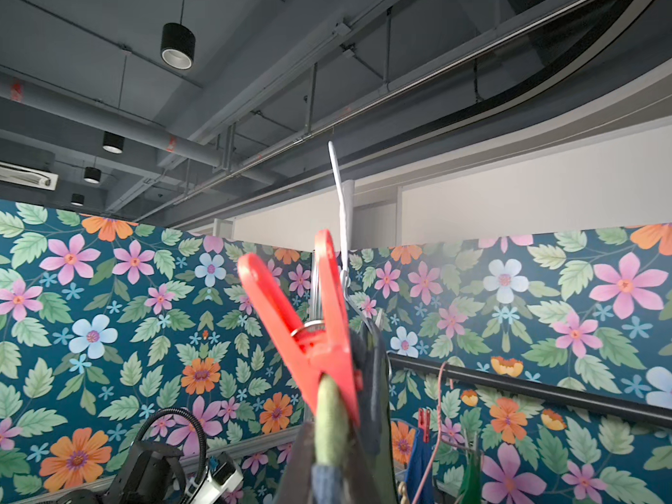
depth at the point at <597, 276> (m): 0.600
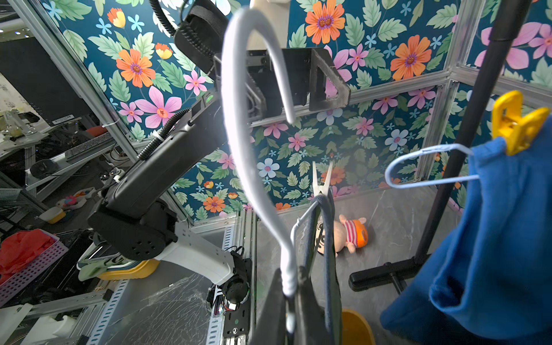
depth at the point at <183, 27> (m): 0.229
